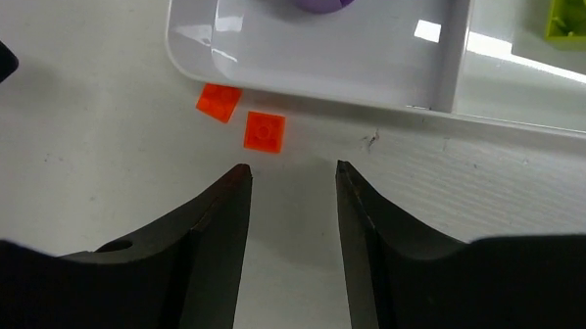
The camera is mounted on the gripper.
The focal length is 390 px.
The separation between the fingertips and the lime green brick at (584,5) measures 0.116m.
